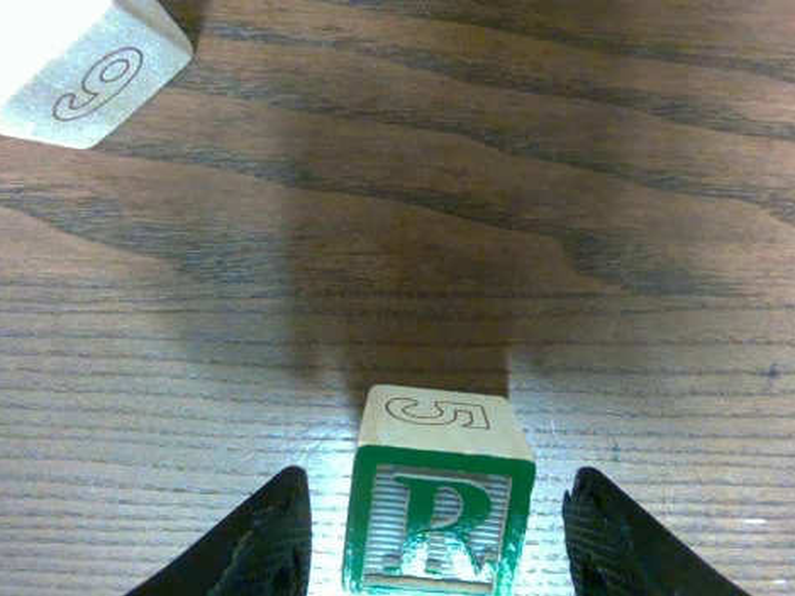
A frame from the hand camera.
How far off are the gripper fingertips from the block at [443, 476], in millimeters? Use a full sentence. Right now, the block at [443, 476] is 10 millimeters from the gripper tips.
